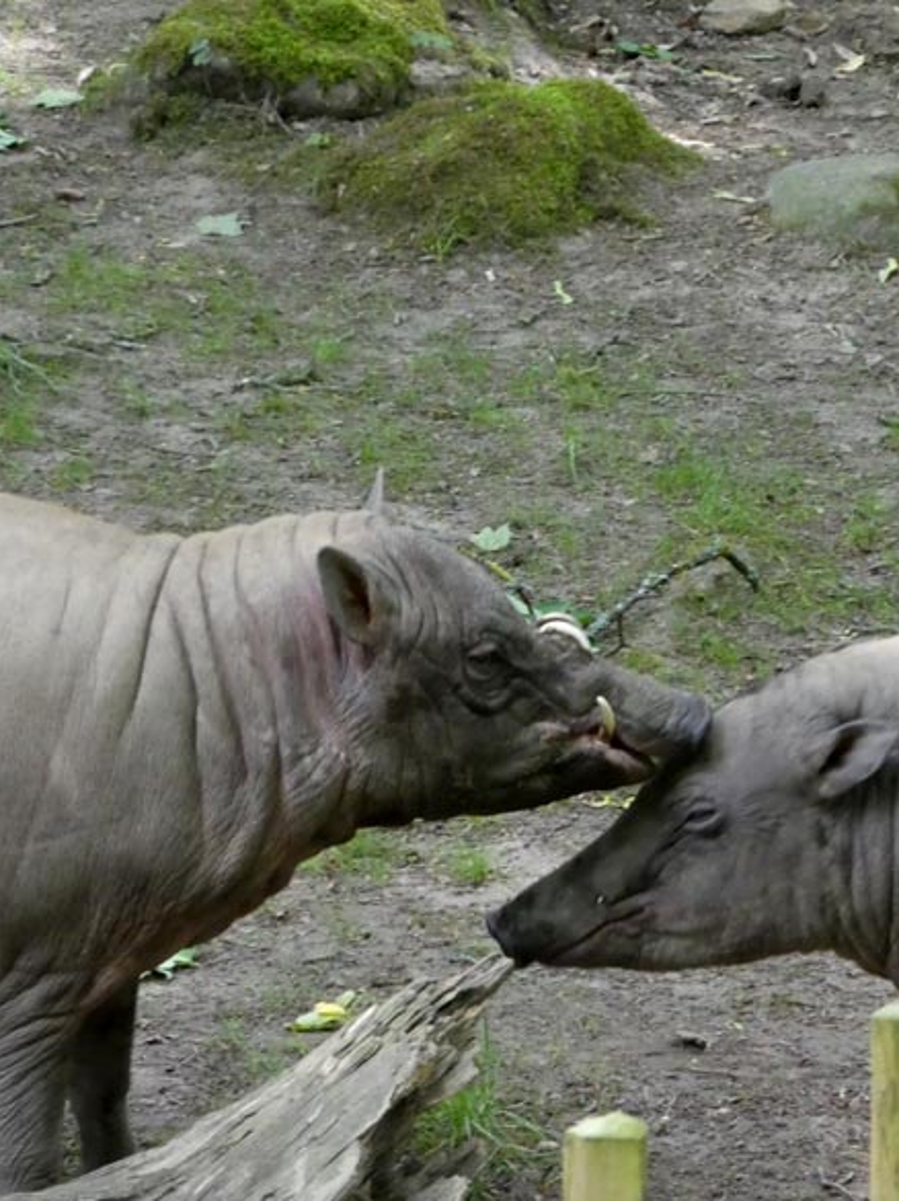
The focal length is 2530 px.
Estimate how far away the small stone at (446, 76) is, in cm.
1210.2
